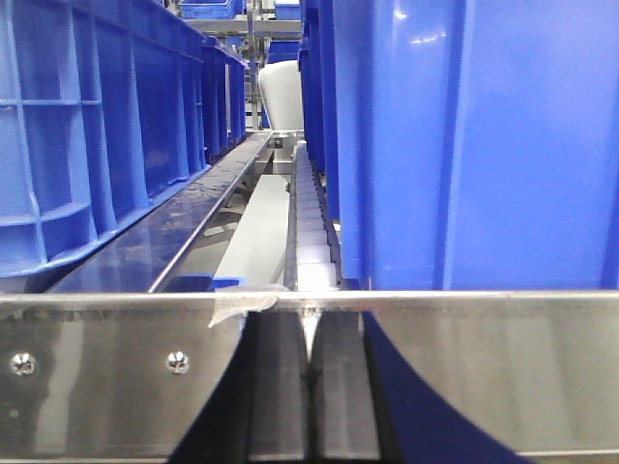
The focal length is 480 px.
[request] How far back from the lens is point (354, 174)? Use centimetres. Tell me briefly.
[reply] 22.9 cm, roughly.
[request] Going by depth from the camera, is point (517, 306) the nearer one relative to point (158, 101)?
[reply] yes
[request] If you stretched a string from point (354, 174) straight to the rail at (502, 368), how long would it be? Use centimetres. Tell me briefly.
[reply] Best guess: 10.5 cm.
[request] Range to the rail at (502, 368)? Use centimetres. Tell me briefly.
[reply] It's 19.6 cm away.
